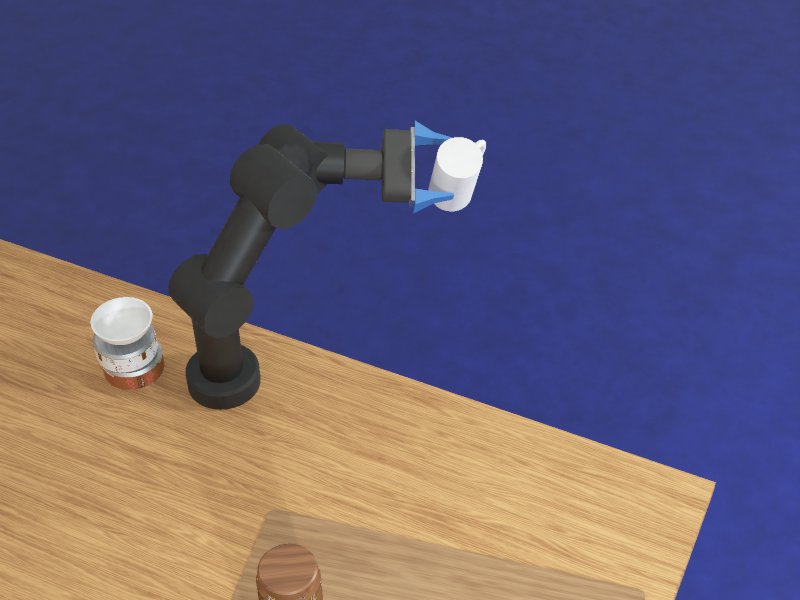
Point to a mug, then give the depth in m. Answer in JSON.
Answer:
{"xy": [457, 171], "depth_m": 1.839}

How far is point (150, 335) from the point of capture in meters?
1.800

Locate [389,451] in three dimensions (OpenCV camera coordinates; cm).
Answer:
(-1.4, 20.2, 174.3)

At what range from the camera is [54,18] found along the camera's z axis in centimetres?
397.6

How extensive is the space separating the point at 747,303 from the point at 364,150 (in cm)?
151.8

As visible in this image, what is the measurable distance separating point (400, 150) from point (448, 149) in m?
0.072

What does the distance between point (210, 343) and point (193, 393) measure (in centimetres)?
10.0

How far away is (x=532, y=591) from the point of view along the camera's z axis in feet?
5.211

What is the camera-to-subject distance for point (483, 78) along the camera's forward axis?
12.281 ft

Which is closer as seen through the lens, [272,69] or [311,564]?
[311,564]

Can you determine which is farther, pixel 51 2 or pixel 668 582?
pixel 51 2

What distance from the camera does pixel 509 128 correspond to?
3.579 metres

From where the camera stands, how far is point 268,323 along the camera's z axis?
306.4 centimetres

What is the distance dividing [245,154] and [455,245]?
5.340ft

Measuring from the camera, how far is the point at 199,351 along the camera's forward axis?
1754mm

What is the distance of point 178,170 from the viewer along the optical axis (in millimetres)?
3462

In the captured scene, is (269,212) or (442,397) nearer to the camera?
(269,212)

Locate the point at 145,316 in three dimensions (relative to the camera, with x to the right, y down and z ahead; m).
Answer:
(-0.350, 0.023, 1.804)
